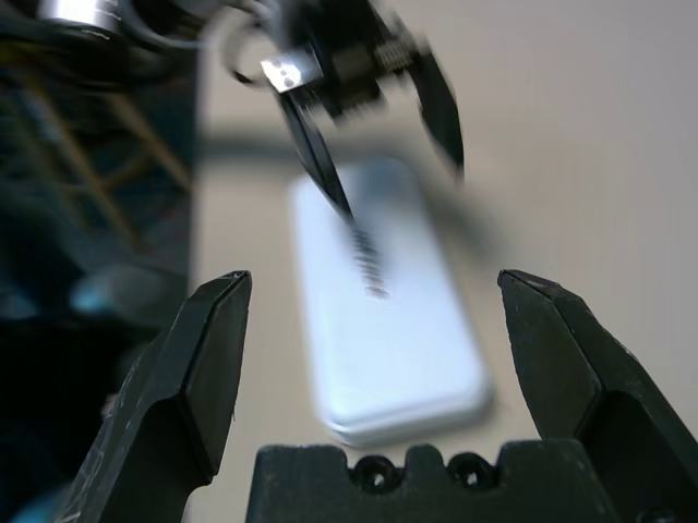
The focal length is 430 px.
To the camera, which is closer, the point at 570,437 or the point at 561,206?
the point at 570,437

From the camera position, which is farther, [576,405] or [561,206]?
[561,206]

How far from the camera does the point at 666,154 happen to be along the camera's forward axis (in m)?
0.313

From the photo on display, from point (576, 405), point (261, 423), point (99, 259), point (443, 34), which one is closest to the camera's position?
point (576, 405)

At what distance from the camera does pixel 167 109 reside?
2025 mm

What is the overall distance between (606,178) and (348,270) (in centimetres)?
19.9

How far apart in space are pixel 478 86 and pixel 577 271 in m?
0.228

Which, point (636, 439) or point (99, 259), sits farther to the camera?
point (99, 259)

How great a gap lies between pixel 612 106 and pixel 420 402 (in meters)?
0.307

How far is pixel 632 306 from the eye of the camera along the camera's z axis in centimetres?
24.3

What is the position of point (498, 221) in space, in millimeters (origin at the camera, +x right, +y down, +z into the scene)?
(109, -28, 298)

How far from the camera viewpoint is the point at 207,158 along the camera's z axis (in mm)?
401

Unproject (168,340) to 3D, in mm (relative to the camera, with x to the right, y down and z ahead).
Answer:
(-35, 16, 86)

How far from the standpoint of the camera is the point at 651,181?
29.8cm

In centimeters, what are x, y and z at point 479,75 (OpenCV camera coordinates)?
(13.5, -18.4, 42.0)

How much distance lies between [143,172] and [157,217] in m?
0.281

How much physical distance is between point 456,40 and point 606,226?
0.296 meters

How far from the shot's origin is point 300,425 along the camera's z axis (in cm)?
23.2

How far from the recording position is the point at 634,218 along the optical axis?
28.1 cm

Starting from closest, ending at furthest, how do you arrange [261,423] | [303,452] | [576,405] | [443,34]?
[303,452] < [576,405] < [261,423] < [443,34]

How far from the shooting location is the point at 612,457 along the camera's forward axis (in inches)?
3.03

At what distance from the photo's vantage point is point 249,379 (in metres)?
0.254

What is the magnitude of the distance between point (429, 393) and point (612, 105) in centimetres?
30.3
